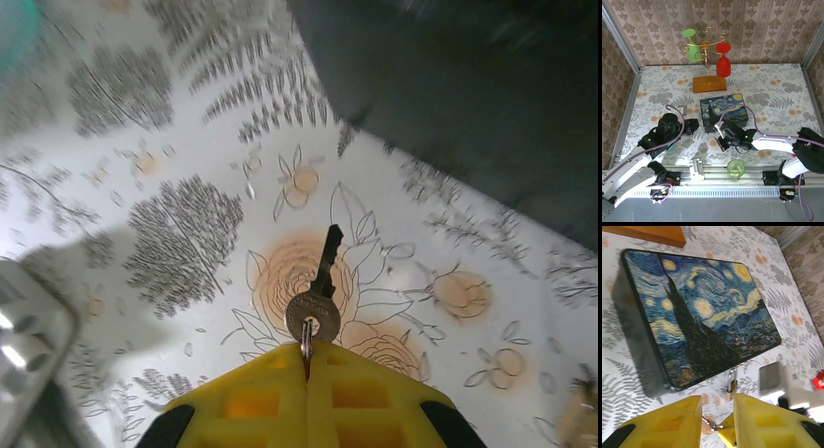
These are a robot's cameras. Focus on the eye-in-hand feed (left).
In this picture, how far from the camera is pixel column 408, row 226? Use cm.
13.6 cm
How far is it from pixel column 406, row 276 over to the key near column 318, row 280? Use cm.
4.8 cm
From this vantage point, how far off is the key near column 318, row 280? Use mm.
99 mm
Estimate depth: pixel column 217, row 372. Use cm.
14.7 cm
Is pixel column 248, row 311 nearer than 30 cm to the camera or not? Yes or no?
yes
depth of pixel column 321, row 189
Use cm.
14.8 cm
